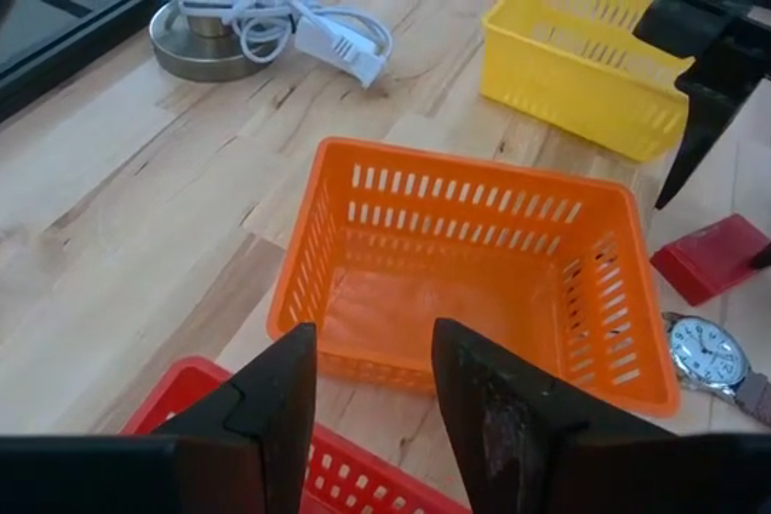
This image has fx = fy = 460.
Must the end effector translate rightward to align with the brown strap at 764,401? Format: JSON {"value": true}
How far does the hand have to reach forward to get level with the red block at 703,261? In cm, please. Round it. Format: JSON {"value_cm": 14}
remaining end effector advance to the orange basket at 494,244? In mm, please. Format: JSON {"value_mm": 146}
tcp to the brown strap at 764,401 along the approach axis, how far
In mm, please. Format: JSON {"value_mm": 90}
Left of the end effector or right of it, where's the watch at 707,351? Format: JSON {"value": "right"}
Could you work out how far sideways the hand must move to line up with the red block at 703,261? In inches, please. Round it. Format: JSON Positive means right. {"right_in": 7}
